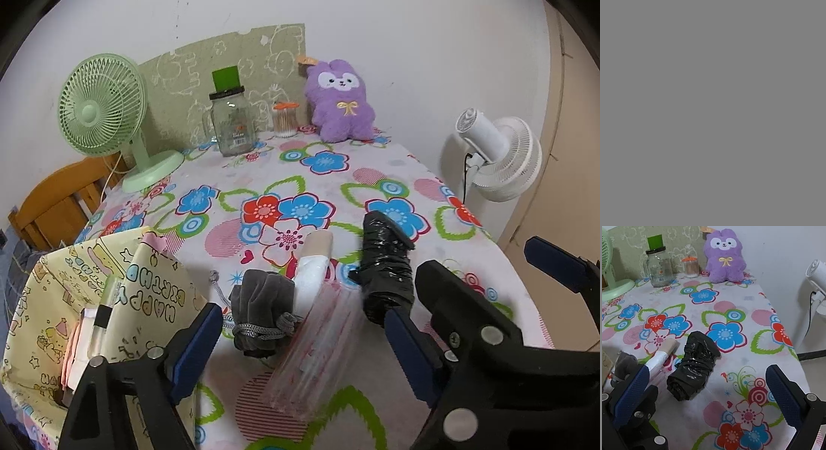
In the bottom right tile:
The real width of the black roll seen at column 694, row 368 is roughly 4cm.
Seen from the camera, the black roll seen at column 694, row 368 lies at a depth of 19cm.
